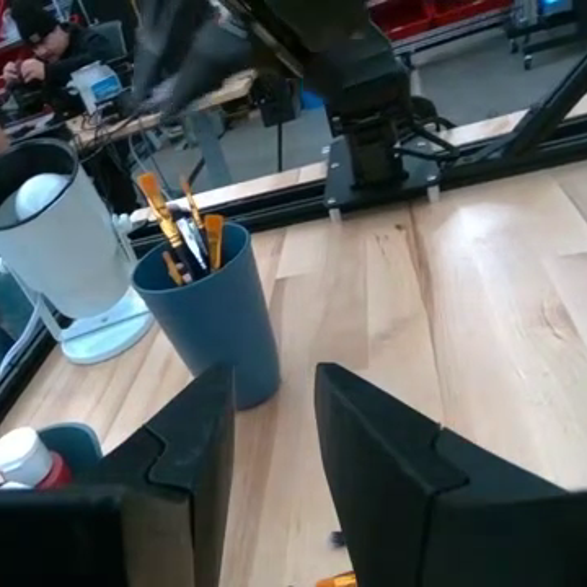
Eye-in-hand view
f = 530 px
If the white cap at <20, 455> were pushed directly away from the dark blue plastic cup, would it move to the left or right in the image? Answer: Left.
To start with the rightmost of the two items in the image, which should the arm pick up, the dark blue plastic cup or the white cap at <20, 455>? Answer: The dark blue plastic cup.
